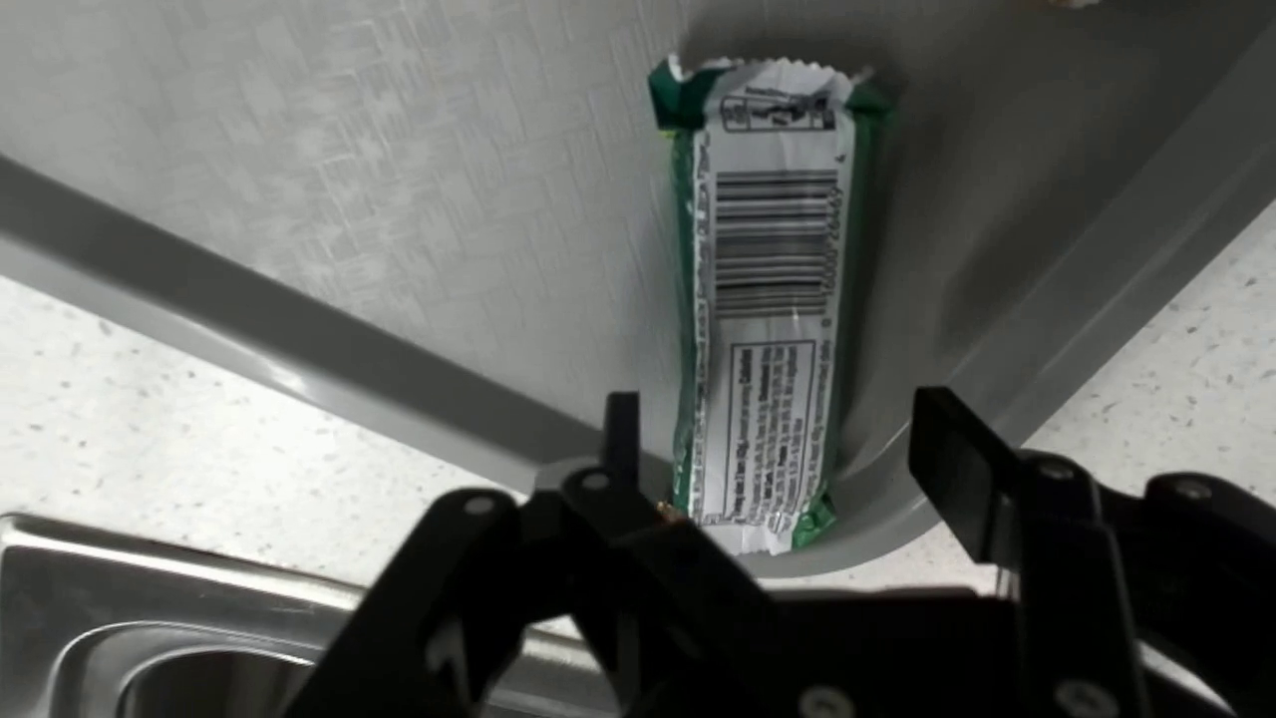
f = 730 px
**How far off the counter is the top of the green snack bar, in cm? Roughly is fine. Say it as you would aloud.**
Two centimetres.

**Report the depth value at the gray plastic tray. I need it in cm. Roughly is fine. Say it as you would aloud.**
Eighteen centimetres.

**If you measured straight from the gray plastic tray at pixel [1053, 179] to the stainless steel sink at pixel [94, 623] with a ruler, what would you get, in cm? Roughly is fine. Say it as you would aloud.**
Thirty-two centimetres.

